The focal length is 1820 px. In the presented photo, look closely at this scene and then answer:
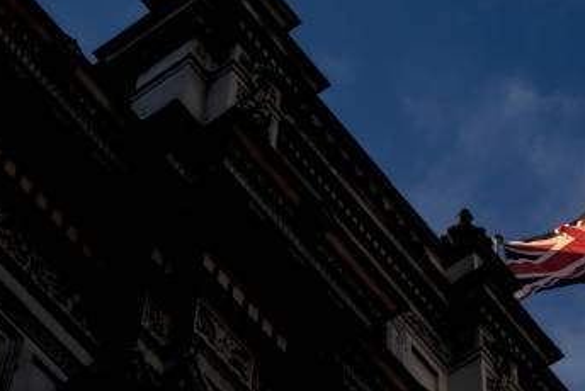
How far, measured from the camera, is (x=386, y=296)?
2343 centimetres

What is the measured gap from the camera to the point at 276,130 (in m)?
24.9

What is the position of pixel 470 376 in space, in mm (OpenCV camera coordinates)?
(2614, 2663, 26664)

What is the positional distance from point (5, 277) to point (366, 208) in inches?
464

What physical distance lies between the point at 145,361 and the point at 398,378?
6.10m

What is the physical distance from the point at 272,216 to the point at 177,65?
3.82 m

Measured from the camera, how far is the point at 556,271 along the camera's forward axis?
31.0 m

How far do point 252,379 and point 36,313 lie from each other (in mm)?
3036

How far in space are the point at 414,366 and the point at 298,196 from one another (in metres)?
5.74

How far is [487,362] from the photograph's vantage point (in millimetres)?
26978

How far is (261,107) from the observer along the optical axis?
23709mm

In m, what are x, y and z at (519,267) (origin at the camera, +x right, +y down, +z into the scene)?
(3.86, 1.23, 30.88)

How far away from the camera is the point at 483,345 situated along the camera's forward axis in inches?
1071

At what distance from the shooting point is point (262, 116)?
912 inches

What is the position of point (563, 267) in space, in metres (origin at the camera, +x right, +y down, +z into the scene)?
(4.66, 1.24, 31.15)

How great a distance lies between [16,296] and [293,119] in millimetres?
10435

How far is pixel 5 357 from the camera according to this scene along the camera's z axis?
15.8 metres

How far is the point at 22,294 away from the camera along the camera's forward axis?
16422mm
